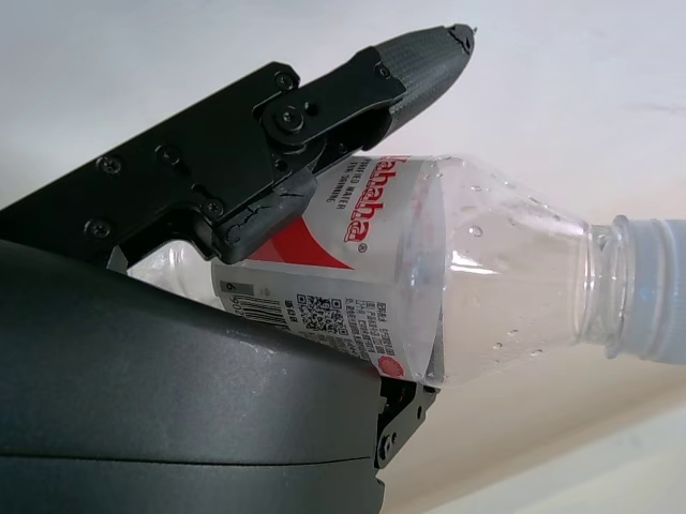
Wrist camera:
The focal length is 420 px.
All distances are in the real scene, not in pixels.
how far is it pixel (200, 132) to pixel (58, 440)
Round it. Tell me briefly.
Around 5 centimeters.
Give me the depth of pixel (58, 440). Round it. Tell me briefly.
I'd estimate 5 centimeters.
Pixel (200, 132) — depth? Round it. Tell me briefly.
I'd say 8 centimeters.
